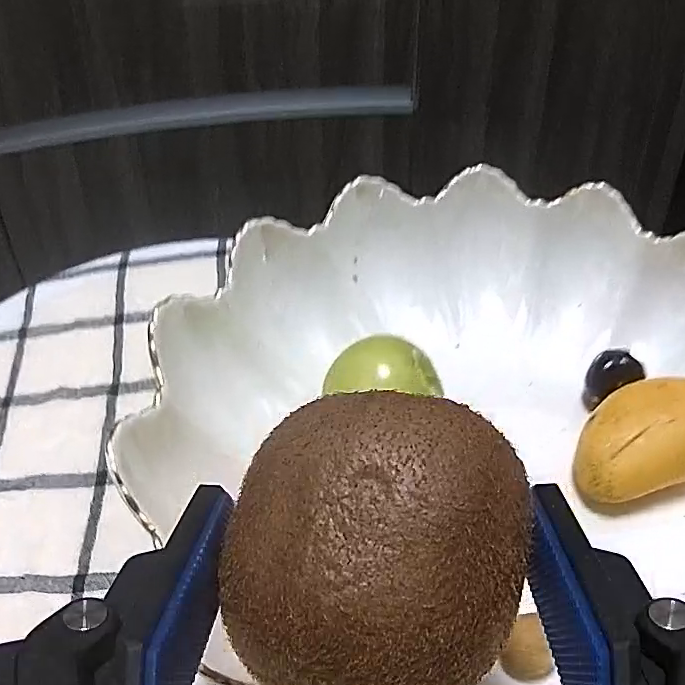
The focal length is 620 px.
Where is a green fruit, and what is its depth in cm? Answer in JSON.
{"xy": [380, 361], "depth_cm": 23.3}
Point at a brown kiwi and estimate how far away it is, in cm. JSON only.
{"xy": [380, 528], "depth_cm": 8.8}
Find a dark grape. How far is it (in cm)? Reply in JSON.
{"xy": [613, 366], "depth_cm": 25.9}
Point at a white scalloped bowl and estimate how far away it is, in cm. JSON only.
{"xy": [513, 289], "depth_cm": 31.2}
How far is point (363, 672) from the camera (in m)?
0.082
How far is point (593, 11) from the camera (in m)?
0.675
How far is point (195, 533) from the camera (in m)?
0.095
